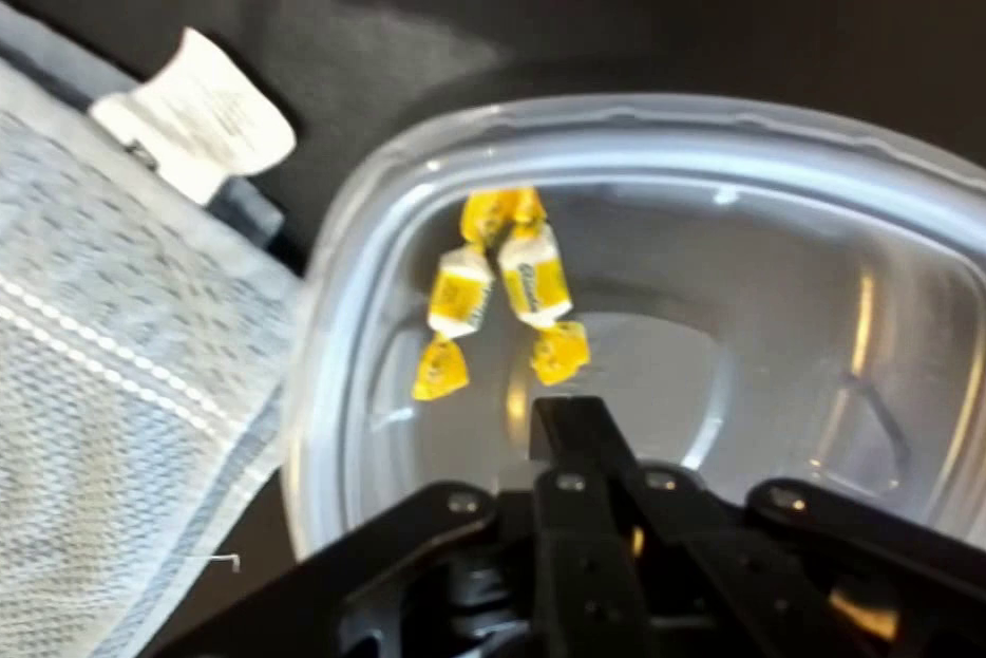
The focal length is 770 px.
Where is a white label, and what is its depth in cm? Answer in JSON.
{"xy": [200, 119], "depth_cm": 19.5}
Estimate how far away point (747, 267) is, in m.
0.210
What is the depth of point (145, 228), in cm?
20.1
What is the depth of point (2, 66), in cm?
18.3
